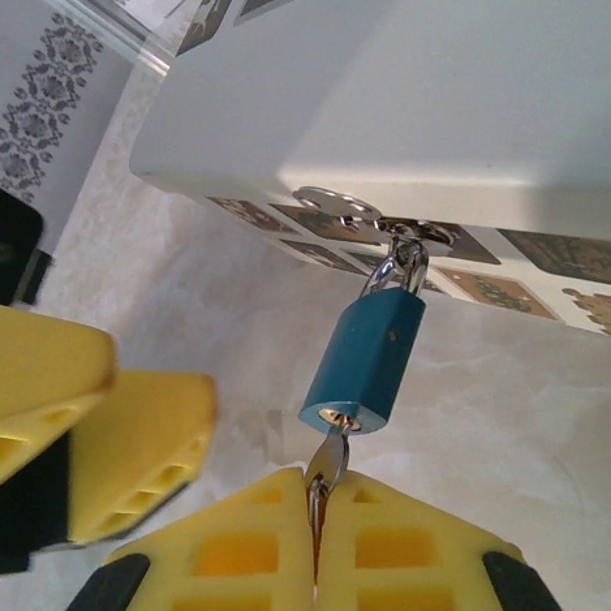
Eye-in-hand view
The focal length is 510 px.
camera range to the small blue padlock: 0.088 m.
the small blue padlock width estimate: 0.015 m.
